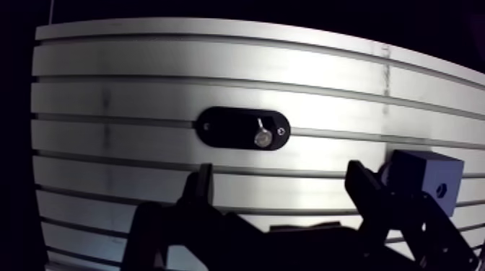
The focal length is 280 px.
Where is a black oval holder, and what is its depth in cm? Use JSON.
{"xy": [231, 128], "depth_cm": 30.1}
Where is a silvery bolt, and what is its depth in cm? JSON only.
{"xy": [262, 137], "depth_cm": 26.3}
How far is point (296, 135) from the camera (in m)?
0.318
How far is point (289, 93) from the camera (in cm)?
30.8
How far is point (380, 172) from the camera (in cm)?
31.9
